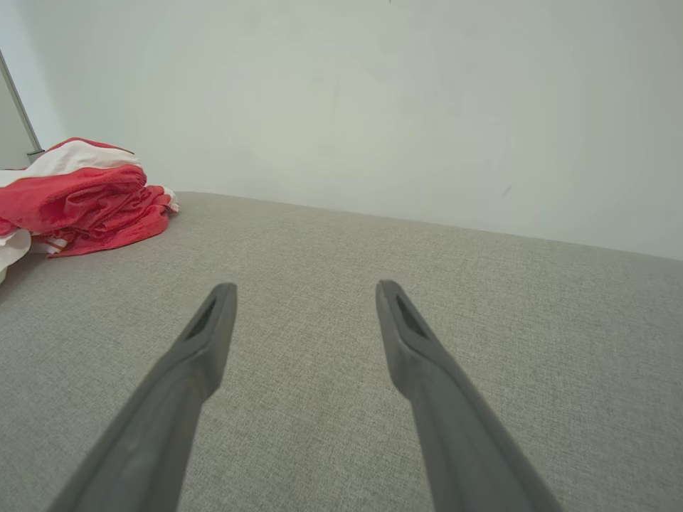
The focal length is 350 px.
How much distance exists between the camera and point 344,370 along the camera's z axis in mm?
214

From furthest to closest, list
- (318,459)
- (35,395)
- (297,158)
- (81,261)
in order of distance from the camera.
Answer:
(297,158)
(81,261)
(35,395)
(318,459)

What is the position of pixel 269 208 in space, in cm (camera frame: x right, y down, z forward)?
(-10.3, -6.8, 49.5)

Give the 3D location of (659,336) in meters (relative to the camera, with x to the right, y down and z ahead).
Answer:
(0.210, 0.053, 0.230)

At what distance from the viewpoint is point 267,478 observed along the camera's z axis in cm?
16.3

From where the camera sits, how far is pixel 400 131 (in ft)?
1.84

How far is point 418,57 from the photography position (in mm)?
510

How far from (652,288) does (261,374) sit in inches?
12.27

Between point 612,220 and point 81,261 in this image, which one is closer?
point 81,261

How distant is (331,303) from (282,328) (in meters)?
0.05

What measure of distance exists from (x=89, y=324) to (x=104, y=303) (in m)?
0.03

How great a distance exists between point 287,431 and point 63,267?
0.34 metres

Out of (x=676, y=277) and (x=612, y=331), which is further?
(x=676, y=277)

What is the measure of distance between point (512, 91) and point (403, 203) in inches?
8.42

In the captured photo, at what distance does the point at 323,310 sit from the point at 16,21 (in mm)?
1185

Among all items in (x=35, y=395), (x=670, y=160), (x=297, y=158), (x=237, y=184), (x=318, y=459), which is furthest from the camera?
(x=237, y=184)

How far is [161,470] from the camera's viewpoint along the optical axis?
57mm

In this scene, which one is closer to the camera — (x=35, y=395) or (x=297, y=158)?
(x=35, y=395)

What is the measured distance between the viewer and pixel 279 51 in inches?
23.31

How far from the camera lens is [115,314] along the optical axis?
277mm

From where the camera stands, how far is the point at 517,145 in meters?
0.50

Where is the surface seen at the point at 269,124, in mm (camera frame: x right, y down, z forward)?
(-133, -245, 655)

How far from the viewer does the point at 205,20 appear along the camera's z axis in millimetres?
627
